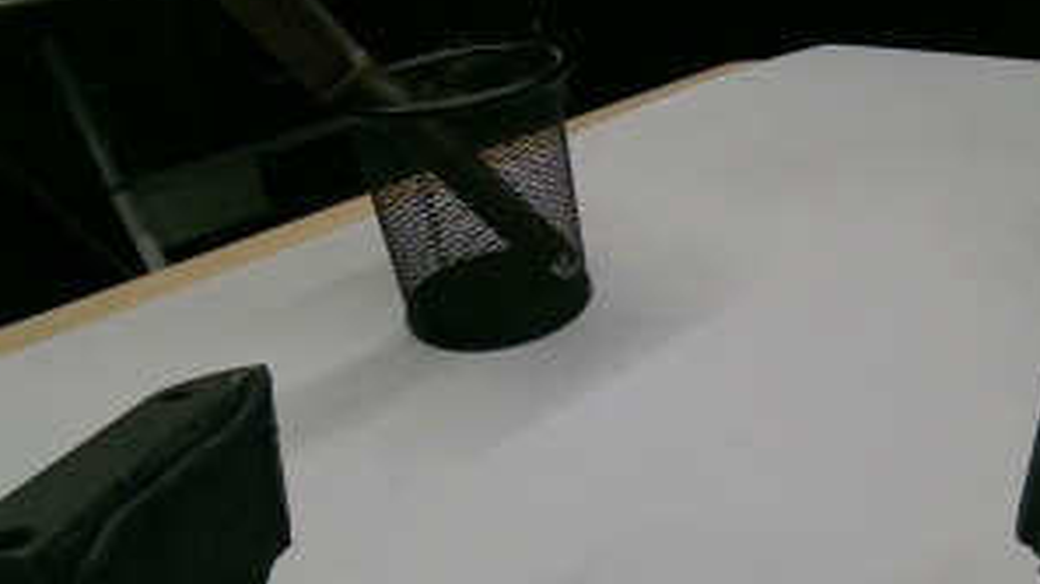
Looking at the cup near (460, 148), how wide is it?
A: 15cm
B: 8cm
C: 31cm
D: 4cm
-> B
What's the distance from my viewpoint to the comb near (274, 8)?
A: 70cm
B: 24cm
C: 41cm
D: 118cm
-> B
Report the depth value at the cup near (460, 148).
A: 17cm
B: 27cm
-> B
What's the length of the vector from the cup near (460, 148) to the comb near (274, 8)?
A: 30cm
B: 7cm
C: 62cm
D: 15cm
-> B
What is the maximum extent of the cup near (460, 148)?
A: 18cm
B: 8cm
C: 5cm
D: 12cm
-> D
